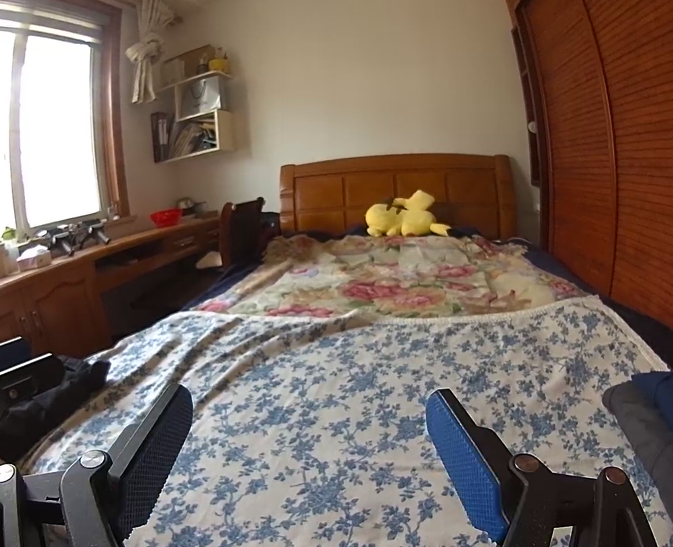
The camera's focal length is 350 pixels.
Q: Farther one, the spot at 507,197 or the spot at 341,458?
A: the spot at 507,197
Q: Let me know the depth of the spot at 529,72. No need to be exact.
A: 1.4 m
Q: Quick one: depth of the spot at 381,145? No need to be exact.
A: 2.1 m
Q: Can you see whether the spot at 208,167 or the spot at 143,55 is farther from the camera?
A: the spot at 208,167
